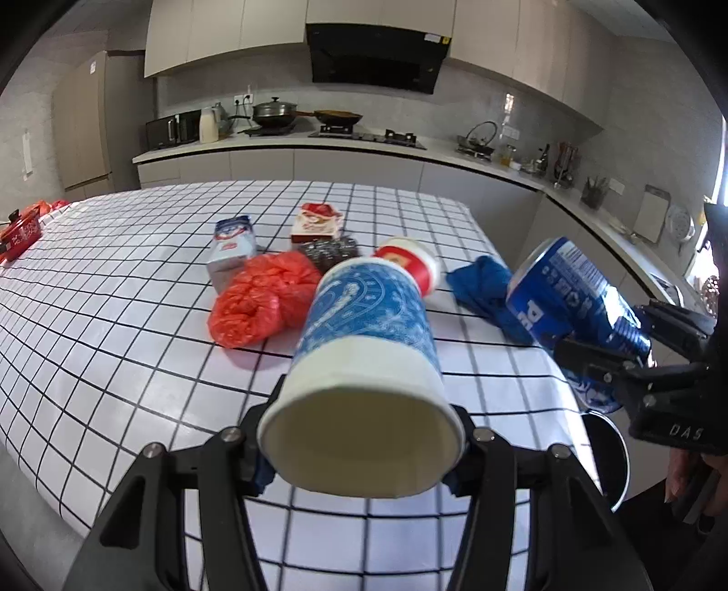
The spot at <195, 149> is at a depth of 1.38 m.
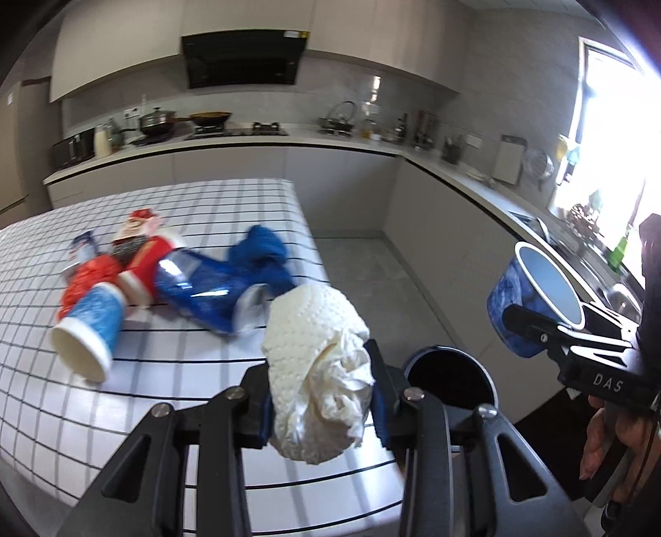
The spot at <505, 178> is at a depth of 1.31 m.
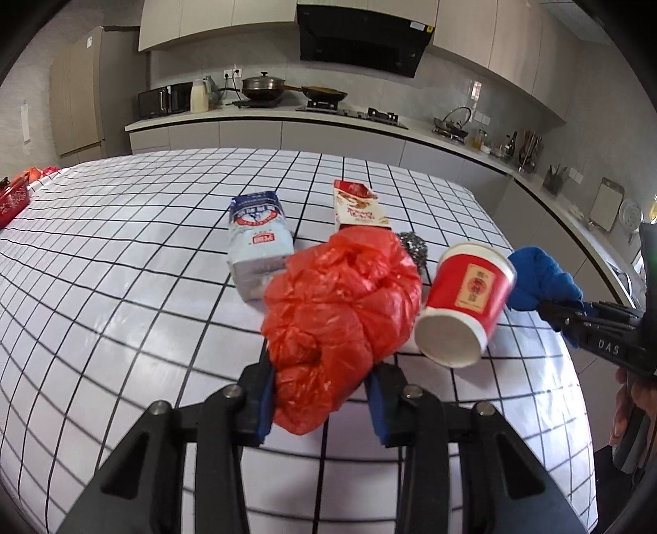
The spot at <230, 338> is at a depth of 0.16 m.
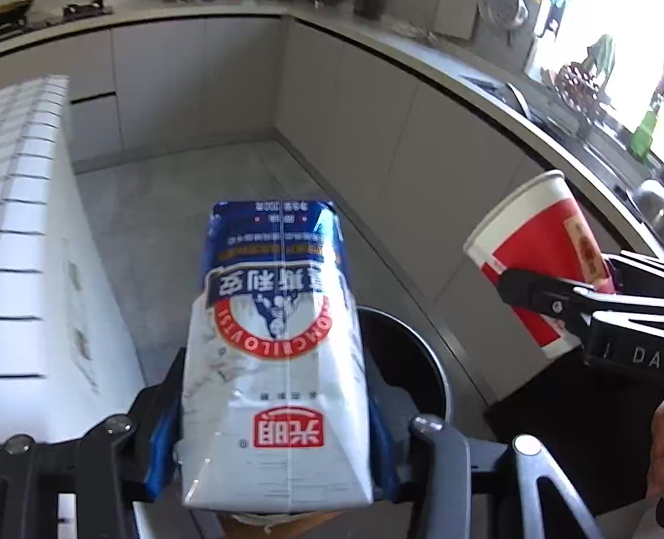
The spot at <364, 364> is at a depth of 0.10 m.
